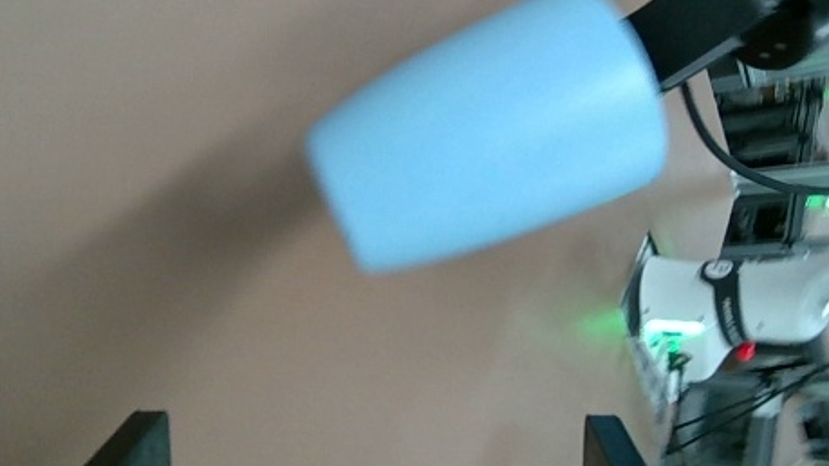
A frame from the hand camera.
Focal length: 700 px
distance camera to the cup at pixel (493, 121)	25 cm
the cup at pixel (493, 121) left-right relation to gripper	right
